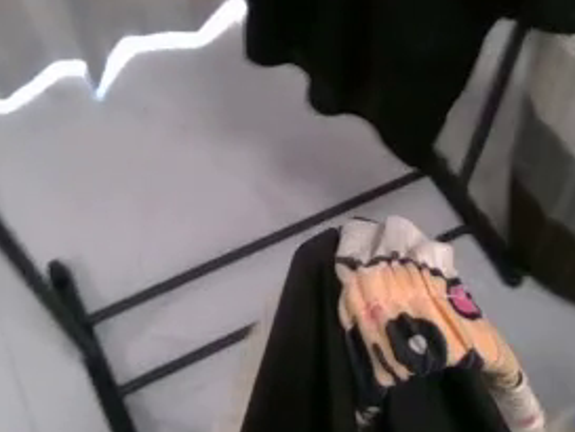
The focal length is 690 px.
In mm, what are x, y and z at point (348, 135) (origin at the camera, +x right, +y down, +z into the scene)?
(122, -158, 1386)

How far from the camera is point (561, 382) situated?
3.711ft

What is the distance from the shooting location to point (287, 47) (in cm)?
90.3

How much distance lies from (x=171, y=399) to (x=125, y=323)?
160 millimetres

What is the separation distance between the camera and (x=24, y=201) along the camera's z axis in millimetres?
1288

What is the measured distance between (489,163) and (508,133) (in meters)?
0.06

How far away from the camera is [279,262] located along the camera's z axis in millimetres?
1230

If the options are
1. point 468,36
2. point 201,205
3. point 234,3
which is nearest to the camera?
point 468,36

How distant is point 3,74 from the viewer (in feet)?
4.45

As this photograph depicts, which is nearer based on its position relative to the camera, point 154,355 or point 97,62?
point 154,355

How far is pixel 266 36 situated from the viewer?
0.90 meters

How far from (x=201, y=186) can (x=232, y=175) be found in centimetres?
6.4

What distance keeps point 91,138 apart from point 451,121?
71.2cm

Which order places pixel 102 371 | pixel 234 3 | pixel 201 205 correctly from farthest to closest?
pixel 234 3 → pixel 201 205 → pixel 102 371

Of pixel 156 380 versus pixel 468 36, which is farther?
pixel 156 380

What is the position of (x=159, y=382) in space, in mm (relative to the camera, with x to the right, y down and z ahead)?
(-212, 275, 1117)

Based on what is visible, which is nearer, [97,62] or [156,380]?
[156,380]

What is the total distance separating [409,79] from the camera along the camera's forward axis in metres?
0.81

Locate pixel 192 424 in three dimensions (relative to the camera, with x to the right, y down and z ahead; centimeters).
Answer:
(-15.2, 33.6, 108.5)

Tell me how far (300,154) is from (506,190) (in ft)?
1.30

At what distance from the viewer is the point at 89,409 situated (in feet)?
3.58

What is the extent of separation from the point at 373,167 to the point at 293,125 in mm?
183

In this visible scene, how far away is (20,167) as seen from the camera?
1323mm
